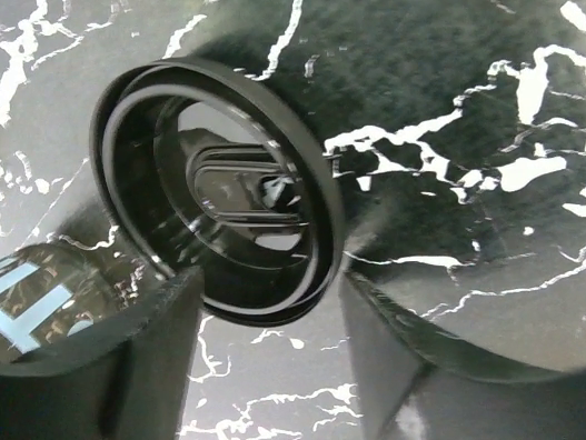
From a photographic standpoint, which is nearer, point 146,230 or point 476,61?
point 476,61

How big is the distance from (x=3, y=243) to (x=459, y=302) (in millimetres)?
241

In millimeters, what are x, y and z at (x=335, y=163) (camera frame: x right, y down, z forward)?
(13, -17, 131)

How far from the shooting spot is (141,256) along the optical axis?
16.0 cm

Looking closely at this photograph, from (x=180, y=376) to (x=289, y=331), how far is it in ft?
0.220

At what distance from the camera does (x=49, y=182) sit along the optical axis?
193mm

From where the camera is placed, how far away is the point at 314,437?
21.4 centimetres

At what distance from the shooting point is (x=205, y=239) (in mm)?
165

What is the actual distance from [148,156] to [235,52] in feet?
0.165

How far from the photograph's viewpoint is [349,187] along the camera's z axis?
0.134 meters

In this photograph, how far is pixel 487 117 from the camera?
108 millimetres

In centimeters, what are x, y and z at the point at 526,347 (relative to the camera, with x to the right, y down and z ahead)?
(7.4, 4.0, 13.8)

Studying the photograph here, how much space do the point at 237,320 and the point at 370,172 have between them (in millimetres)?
70

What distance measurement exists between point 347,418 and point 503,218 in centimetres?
12.2

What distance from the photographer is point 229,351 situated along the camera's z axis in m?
0.205

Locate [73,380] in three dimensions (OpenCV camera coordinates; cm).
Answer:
(-2.9, 2.1, 5.6)

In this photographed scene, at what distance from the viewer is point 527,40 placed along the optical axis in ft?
0.319

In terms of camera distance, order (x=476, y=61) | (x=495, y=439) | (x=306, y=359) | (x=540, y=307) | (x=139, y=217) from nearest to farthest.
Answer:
1. (x=495, y=439)
2. (x=476, y=61)
3. (x=540, y=307)
4. (x=139, y=217)
5. (x=306, y=359)

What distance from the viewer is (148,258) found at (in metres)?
0.160

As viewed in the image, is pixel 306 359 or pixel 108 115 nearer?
pixel 108 115

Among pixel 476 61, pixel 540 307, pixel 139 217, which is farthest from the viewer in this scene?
pixel 139 217

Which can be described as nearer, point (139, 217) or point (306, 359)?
point (139, 217)

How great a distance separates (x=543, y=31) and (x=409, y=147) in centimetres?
3.9
